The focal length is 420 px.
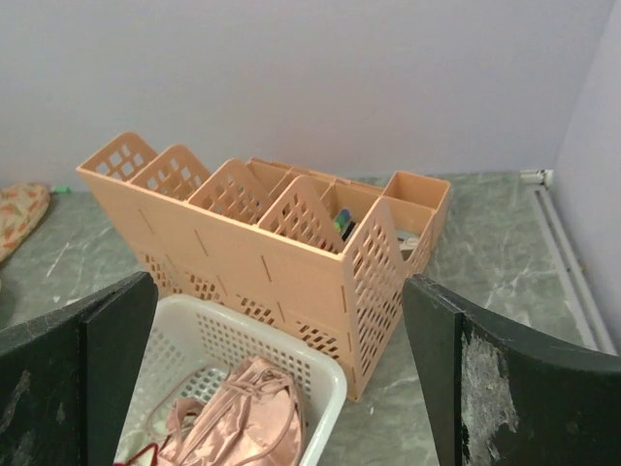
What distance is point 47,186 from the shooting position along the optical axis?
0.875m

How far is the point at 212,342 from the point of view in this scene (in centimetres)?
53.7

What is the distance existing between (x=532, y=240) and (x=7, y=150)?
98.4 centimetres

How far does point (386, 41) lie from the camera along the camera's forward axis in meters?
0.609

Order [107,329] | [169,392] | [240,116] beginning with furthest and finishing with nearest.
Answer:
[240,116], [169,392], [107,329]

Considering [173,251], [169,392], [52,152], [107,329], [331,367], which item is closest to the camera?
[107,329]

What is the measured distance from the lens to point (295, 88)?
0.675 meters

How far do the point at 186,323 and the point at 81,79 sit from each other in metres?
0.468

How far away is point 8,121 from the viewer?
2.530 ft

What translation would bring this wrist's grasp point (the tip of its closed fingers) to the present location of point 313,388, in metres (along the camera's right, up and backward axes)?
(0.015, -0.156, -0.323)

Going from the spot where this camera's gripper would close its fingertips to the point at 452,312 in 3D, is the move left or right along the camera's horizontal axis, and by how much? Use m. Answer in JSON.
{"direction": "right", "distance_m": 0.046}

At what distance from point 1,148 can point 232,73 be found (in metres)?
0.530

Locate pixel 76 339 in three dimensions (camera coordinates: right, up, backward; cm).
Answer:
(-5.3, -2.4, -9.3)

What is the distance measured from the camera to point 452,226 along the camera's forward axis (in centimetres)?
68.4

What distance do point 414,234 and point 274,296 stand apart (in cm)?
29.9

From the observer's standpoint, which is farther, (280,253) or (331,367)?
(331,367)

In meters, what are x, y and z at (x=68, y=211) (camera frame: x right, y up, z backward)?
(-0.496, 0.044, -0.838)

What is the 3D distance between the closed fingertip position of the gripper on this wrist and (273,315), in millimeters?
324

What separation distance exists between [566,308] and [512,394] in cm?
58.5

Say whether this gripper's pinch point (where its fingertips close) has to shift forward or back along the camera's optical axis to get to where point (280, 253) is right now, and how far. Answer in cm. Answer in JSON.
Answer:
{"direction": "forward", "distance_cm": 20.5}

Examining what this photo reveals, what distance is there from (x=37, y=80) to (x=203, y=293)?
0.509 metres

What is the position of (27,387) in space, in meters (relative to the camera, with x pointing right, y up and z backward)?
(-0.053, -0.029, -0.076)

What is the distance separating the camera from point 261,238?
349mm

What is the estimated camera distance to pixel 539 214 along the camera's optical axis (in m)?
0.683

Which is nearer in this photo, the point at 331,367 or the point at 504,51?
the point at 331,367

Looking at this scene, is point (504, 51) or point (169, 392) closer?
point (169, 392)

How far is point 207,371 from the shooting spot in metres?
0.566
